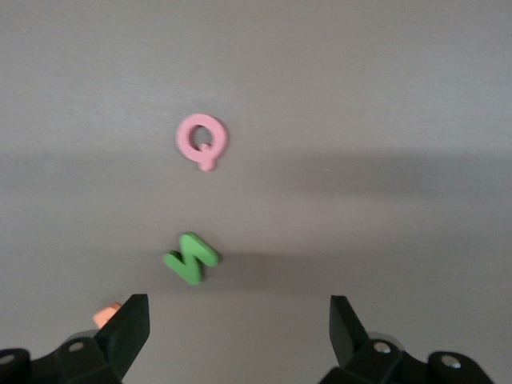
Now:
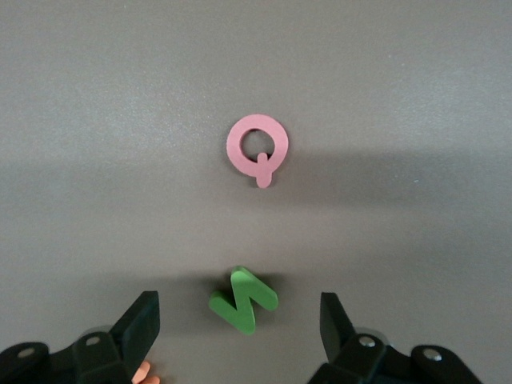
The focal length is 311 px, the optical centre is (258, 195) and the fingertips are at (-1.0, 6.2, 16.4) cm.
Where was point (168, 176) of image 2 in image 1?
[134, 159]
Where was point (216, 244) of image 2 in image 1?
[170, 213]
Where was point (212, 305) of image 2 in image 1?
[165, 260]
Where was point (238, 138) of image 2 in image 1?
[185, 131]
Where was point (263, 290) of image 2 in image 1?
[204, 250]
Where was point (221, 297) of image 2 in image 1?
[173, 254]
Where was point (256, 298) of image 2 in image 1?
[199, 256]
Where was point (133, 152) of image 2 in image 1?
[108, 140]
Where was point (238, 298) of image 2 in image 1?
[185, 256]
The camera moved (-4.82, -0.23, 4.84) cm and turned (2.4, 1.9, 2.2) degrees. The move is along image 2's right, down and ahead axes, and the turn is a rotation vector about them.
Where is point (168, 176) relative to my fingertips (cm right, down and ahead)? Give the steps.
In image 1: (134, 159)
Lens distortion: small
Corrected for the turn = (134, 159) rotated by (-2.4, -1.9, -2.2) degrees = (121, 177)
Disparity in x = 121 - 168 = -47 px
Pixels from centre = 121 - 258 = -137 px
Depth = (focal length * move right - pixels from centre * move ahead) / disparity = (311 * (-4.82) - (-137) * 4.84) / (-47) = (-1499.02 - (-663.08)) / (-47) = -835.94 / (-47) = 17.8 cm
Right of the camera = (x - centre x) * depth / focal length = (168 - 258) * 17.8 / 311 = -5.2 cm
Down from the camera = (y - centre y) * depth / focal length = (176 - 195) * 17.8 / 311 = -1.1 cm
From the fingertips = (right, down, depth) - fingertips = (-5.2, -1.1, 17.8) - (-1.0, 6.2, 16.4) = (-4.2, -7.3, 1.4) cm
Between the fingers? no
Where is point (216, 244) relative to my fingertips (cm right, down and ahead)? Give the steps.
In image 1: (170, 213)
Lens distortion: small
Corrected for the turn = (170, 213) rotated by (-2.4, -1.9, -2.2) degrees = (159, 230)
Disparity in x = 159 - 216 = -57 px
Pixels from centre = 159 - 258 = -99 px
Depth = (focal length * move right - pixels from centre * move ahead) / disparity = (311 * (-4.82) - (-99) * 4.84) / (-57) = (-1499.02 - (-479.16)) / (-57) = -1019.86 / (-57) = 17.9 cm
Right of the camera = (x - centre x) * depth / focal length = (216 - 258) * 17.9 / 311 = -2.4 cm
Down from the camera = (y - centre y) * depth / focal length = (244 - 195) * 17.9 / 311 = 2.8 cm
From the fingertips = (right, down, depth) - fingertips = (-2.4, 2.8, 17.9) - (-1.0, 6.2, 16.4) = (-1.4, -3.4, 1.5) cm
Between the fingers? no
